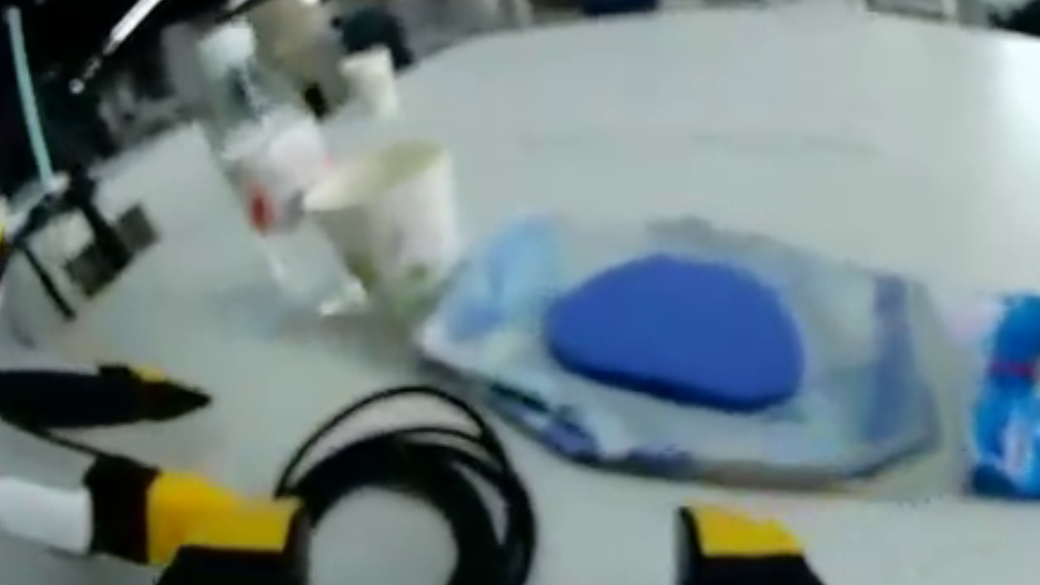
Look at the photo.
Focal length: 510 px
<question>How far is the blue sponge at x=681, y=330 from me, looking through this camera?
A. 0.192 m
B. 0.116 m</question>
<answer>A.</answer>
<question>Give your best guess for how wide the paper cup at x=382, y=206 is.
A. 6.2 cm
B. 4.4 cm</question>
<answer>A.</answer>
